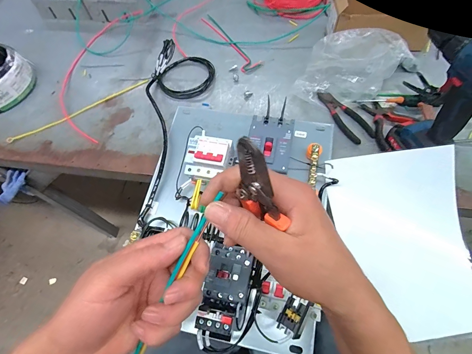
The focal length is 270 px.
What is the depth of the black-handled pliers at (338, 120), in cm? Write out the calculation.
Edge pixels: (325, 92), (371, 138)
Actual span across the line of sight ≈ 13.7 cm
Span in the image = √((371 − 325)² + (138 − 92)²) = 65 px
Distance from the camera = focal length × actual span ÷ span in the image = 270 × 13.7 ÷ 65 = 56.9 cm
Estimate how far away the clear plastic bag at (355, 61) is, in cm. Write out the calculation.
Edge pixels: (292, 87), (417, 63)
Actual span across the line of sight ≈ 26.6 cm
Span in the image = √((417 − 292)² + (87 − 63)²) = 127 px
Distance from the camera = focal length × actual span ÷ span in the image = 270 × 26.6 ÷ 127 = 56.6 cm
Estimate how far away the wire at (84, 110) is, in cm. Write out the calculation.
Edge pixels: (6, 142), (148, 81)
Actual span across the line of sight ≈ 36.2 cm
Span in the image = √((148 − 6)² + (142 − 81)²) = 155 px
Distance from the camera = focal length × actual span ÷ span in the image = 270 × 36.2 ÷ 155 = 63.1 cm
